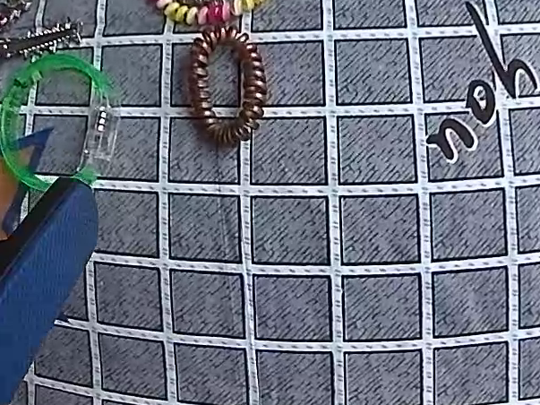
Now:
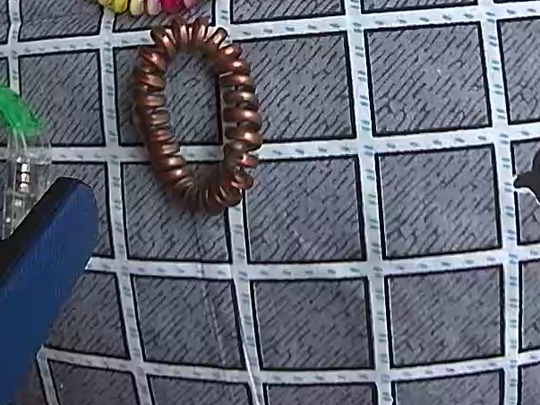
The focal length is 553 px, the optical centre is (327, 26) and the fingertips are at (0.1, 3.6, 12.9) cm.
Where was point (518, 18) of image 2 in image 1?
[433, 37]
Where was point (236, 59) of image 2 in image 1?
[253, 53]
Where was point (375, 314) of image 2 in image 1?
[332, 222]
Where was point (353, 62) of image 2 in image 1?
[326, 59]
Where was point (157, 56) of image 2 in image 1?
[202, 49]
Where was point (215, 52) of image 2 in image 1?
[240, 48]
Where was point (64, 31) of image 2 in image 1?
[137, 31]
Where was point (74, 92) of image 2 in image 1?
[142, 71]
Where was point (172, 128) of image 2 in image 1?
[209, 94]
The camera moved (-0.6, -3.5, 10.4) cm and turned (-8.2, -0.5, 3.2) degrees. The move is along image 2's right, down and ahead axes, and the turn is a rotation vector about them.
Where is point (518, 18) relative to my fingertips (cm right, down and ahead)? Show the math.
Match in image 1: (433, 37)
Lens distortion: small
Without the rotation = (433, 37) rotated by (8.2, 0.5, -3.2) degrees = (437, -49)
Parallax in x = 437 - 518 = -81 px
Pixels from centre = 437 - 327 = 110 px
Depth = (focal length × move right - pixels from centre × move ahead) / parallax = (553 × (-0.6) - 110 × 10.4) / (-81) = (-331.8 - 1144) / (-81) = -1475.8 / (-81) = 18.2 cm
Right of the camera ≈ 6.6 cm
Down from the camera ≈ -0.3 cm
Offset = (right, down, depth) - fingertips = (6.6, -0.3, 18.2) - (0.1, 3.6, 12.9) = (6.5, -3.9, 5.3) cm
Would the fingertips close on that exact spot? no
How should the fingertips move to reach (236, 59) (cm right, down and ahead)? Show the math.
Match in image 1: (253, 53)
Lens distortion: small
Without the rotation = (253, 53) rotated by (8.2, 0.5, -3.2) degrees = (257, -22)
Parallax in y = -22 - 59 = -81 px
Pixels from centre = -22 - 26 = -48 px
Depth = (focal length × move down - pixels from centre × move ahead) / parallax = (553 × (-3.5) - (-48) × 10.4) / (-81) = (-1935.5 - (-499.2)) / (-81) = -1436.3 / (-81) = 17.7 cm
Right of the camera = (x - centre x) × depth / focal length = (236 - 327) × 17.7 / 553 = -2.9 cm
Down from the camera = (y - centre y) × depth / focal length = (59 - 26) × 17.7 / 553 = 1.1 cm
Offset = (right, down, depth) - fingertips = (-2.9, 1.1, 17.7) - (0.1, 3.6, 12.9) = (-3.0, -2.5, 4.8) cm
Would the fingertips close on that exact spot? no
